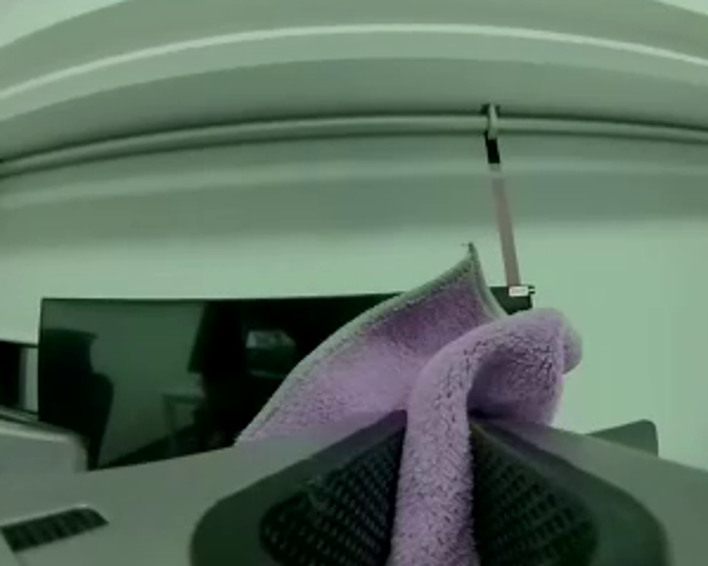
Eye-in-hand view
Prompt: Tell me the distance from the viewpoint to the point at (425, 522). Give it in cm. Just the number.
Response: 9.8

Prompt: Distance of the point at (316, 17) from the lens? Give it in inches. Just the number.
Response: 33.0

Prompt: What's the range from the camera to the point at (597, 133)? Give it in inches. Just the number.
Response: 33.7

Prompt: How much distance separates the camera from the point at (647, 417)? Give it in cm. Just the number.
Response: 67.7

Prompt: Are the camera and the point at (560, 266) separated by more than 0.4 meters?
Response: yes

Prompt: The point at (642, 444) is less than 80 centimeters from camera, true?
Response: yes

